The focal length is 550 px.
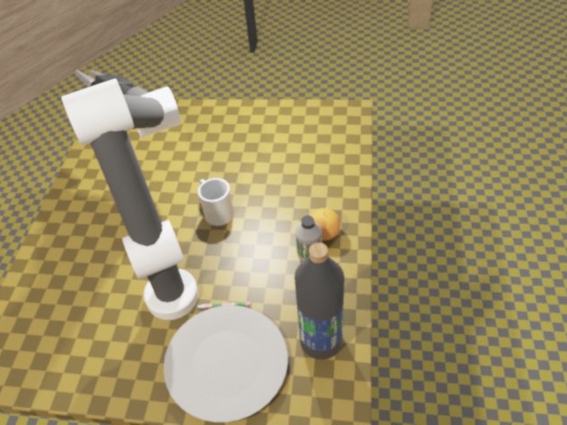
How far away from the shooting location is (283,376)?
1087 millimetres

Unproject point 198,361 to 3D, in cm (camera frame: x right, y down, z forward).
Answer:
(-17.4, 30.8, 113.4)

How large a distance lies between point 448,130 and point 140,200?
2.073m

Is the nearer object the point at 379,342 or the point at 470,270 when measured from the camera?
the point at 379,342

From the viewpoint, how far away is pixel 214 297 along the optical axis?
1.237 metres

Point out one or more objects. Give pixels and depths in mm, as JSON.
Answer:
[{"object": "mug", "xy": [216, 208], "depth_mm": 1326}, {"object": "bottle", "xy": [306, 235], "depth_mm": 1219}, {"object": "plate", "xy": [225, 363], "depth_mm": 1128}]

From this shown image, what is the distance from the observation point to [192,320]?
118.2 centimetres

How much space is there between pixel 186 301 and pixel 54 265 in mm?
379

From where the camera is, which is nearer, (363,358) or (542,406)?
(363,358)

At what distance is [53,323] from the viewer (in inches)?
47.96

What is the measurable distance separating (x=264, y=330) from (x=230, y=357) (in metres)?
0.089

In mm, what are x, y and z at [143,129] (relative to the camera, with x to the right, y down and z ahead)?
(-317, -187, 1234)

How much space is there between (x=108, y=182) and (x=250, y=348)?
44.5 cm

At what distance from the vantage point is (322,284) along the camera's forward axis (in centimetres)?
94.1

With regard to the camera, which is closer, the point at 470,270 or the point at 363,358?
the point at 363,358

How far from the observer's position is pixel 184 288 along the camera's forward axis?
1217 mm

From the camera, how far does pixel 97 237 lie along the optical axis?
4.509 feet

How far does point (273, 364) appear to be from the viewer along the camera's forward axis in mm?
1113
